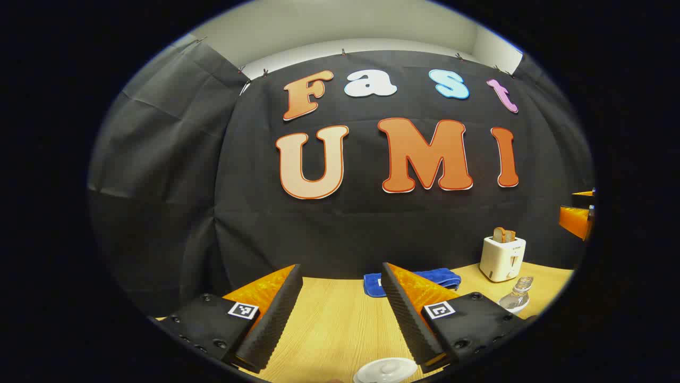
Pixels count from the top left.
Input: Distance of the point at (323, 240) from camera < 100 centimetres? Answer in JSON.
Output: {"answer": true}
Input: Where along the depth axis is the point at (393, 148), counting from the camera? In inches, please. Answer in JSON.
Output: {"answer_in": 23.6}
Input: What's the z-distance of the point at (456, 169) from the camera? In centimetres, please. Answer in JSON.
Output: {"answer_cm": 52.0}
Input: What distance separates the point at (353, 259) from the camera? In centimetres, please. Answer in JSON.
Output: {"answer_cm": 63.3}
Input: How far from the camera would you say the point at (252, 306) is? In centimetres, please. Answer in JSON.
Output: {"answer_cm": 6.9}
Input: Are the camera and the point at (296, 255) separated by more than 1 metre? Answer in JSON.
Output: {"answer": false}
